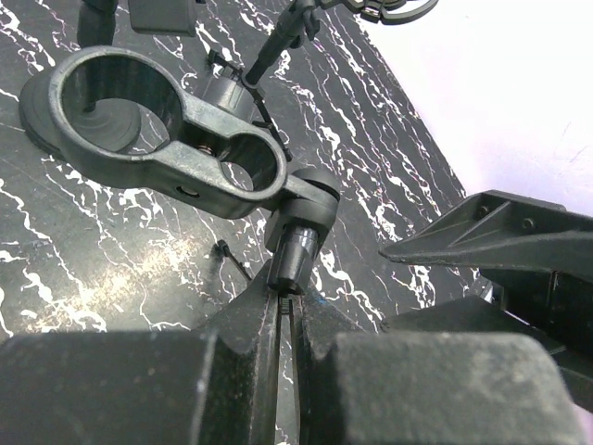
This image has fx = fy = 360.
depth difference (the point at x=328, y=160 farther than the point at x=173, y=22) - 311 mm.
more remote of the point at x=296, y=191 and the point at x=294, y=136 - The point at x=294, y=136.
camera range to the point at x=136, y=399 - 30 mm.
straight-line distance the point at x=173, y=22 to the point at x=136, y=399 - 263 mm.
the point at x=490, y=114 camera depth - 664 mm.
